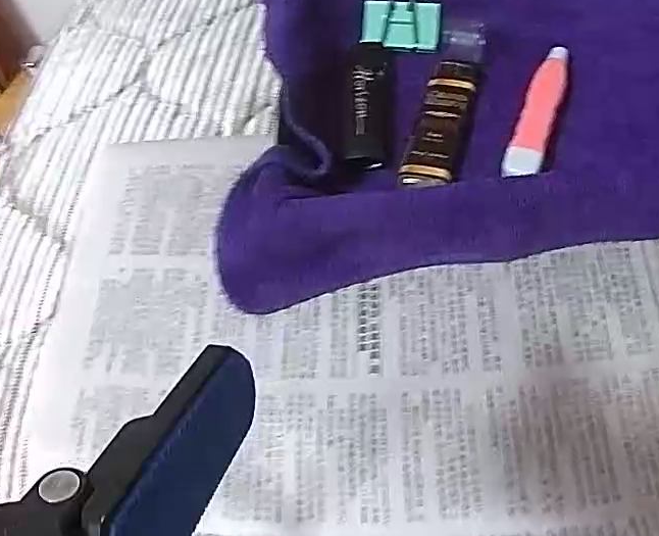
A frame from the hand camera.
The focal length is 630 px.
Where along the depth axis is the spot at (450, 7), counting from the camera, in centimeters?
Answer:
33.7 cm
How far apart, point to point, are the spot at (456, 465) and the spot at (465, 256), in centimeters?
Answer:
8.7 cm
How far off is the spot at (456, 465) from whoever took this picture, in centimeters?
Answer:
21.5 cm
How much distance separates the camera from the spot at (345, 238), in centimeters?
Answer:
24.8 cm
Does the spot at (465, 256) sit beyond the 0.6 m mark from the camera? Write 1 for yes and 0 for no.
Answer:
0
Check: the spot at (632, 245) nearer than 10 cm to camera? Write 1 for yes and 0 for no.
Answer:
0
